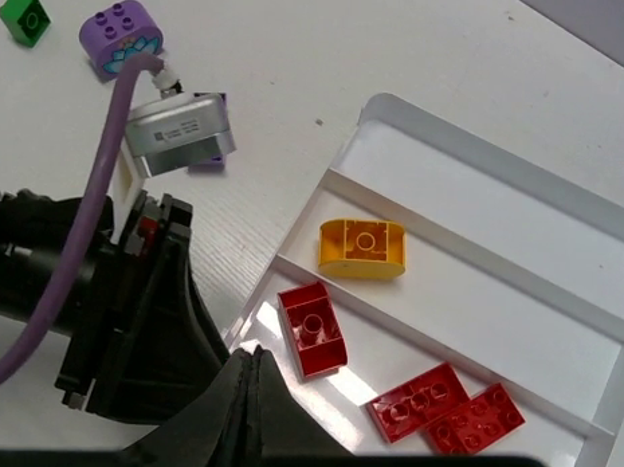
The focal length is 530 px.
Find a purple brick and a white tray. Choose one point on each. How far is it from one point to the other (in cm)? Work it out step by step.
Purple brick: at (121, 32), depth ≈ 42.3 cm
White tray: at (530, 282), depth ≈ 39.8 cm
Difference in the image plane ≈ 37.9 cm
Depth difference = 42.3 - 39.8 = 2.5 cm
Total distance = √(difference in the image plane² + depth difference²) = √(37.9² + 2.5²) = 38.0 cm
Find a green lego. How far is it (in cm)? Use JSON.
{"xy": [23, 14], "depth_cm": 44.2}
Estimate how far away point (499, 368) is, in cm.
39.1
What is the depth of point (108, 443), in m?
0.382
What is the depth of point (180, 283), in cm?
24.6
